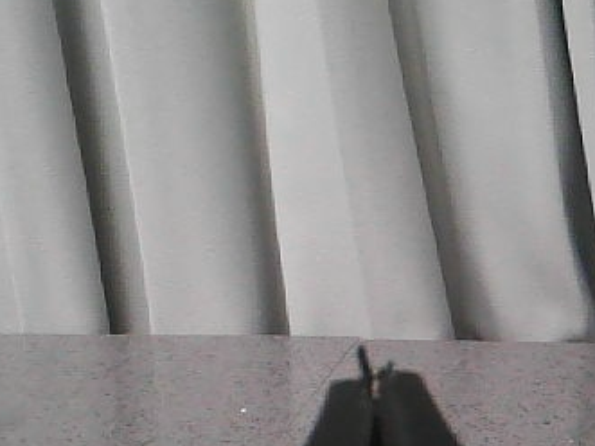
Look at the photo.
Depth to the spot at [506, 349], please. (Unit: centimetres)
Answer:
The camera is 60.1 centimetres from the spot at [506, 349].
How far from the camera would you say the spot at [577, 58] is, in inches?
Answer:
23.4 inches from the camera.
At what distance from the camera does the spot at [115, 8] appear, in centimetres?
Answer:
66.8 centimetres, roughly.
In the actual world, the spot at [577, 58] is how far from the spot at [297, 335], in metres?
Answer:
Best guess: 0.299 metres.
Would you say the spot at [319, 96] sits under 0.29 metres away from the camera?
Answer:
Nope
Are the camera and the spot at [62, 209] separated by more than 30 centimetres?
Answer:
Yep
